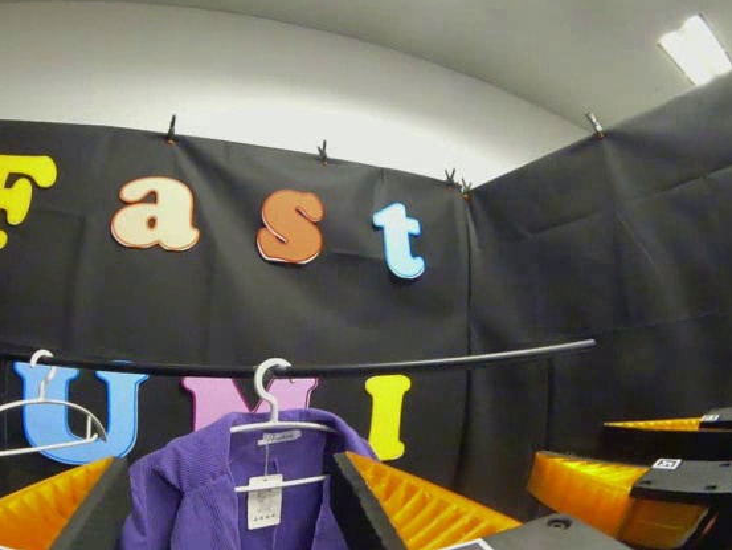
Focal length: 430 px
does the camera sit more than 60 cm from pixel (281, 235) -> Yes.
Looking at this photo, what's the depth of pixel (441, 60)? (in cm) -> About 259.4 cm.
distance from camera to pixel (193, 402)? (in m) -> About 0.910 m.
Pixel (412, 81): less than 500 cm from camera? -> Yes.
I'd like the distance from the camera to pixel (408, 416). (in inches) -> About 45.8 in.
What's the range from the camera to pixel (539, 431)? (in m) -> About 1.033 m.
